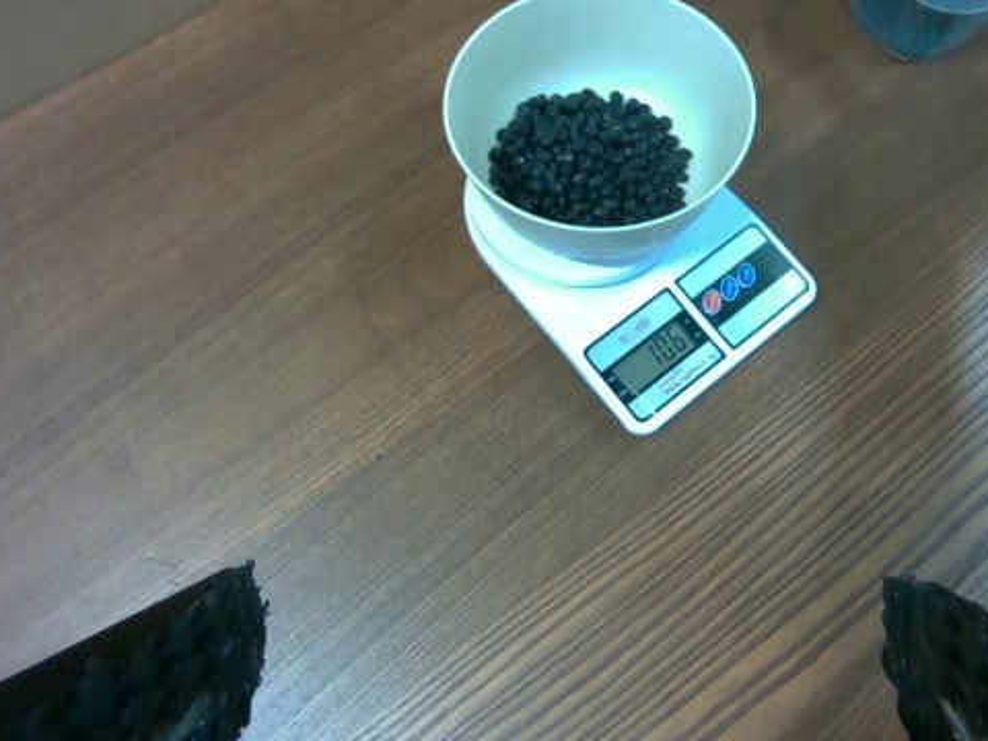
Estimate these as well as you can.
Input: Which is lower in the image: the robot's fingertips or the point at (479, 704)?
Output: The point at (479, 704) is lower in the image.
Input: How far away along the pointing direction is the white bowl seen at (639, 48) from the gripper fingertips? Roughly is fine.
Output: Still 38 centimeters.
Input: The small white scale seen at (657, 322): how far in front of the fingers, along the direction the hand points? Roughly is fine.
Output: I'd say 30 centimeters.
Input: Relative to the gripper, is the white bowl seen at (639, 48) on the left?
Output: No
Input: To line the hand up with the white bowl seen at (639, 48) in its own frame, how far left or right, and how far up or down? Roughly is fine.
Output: Go 3 centimeters right and 7 centimeters up.
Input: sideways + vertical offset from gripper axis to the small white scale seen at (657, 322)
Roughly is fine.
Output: You'd move 4 centimeters right and 8 centimeters down.
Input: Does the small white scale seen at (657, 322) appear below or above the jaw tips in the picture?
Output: In the picture, the small white scale seen at (657, 322) is above the jaw tips.
